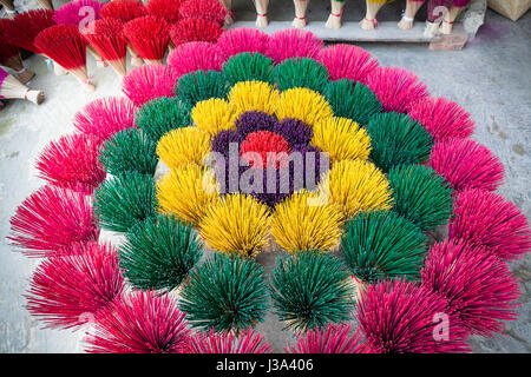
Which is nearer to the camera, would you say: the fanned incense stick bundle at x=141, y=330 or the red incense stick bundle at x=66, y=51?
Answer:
The nearer one is the fanned incense stick bundle.
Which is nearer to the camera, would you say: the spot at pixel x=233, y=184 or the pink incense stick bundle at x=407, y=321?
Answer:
The nearer one is the pink incense stick bundle at x=407, y=321.
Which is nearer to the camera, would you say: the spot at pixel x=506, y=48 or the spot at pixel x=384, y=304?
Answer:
The nearer one is the spot at pixel x=384, y=304.
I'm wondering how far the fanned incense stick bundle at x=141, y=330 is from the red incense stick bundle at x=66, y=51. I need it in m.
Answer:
Around 1.66 m.
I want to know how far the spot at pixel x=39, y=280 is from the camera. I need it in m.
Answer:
Looks like 1.46 m.
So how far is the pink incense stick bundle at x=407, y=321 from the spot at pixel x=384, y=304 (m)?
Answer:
Close to 0.07 m.
